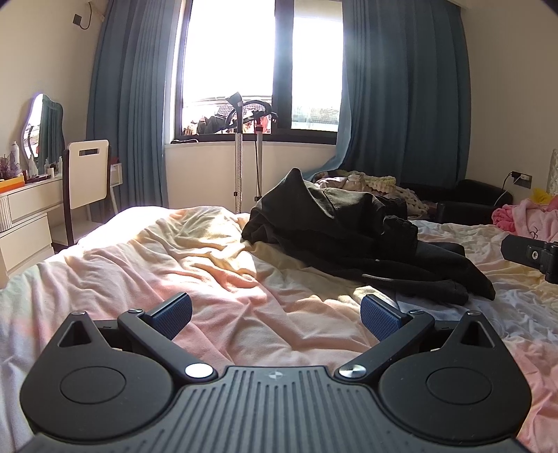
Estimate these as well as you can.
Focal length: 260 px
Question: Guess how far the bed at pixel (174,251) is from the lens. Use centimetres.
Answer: 50.9 cm.

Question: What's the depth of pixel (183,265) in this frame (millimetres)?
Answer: 461 mm.

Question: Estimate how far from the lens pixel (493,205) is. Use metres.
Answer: 1.294 m.

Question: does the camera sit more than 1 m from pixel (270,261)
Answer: No.

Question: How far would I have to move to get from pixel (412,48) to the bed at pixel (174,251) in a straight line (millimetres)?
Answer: 2141 mm.

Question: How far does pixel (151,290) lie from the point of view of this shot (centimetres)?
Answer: 35.7 cm.

